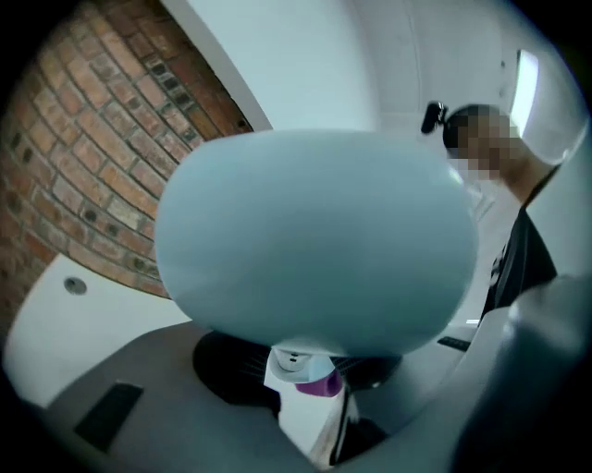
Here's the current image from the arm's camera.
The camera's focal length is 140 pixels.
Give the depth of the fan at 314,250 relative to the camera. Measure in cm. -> Somewhere near 3.9 centimetres.
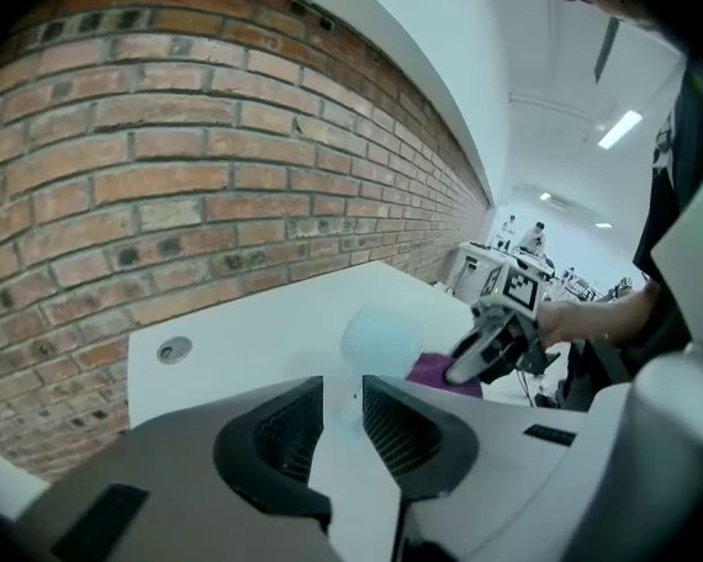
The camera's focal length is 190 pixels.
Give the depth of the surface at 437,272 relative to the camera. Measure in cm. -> Somewhere near 174.8 centimetres.
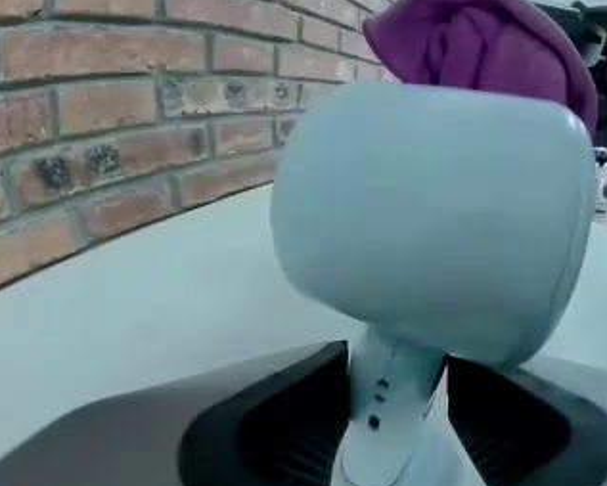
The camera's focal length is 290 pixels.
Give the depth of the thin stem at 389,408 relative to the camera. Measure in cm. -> Somewhere near 9.0 centimetres.
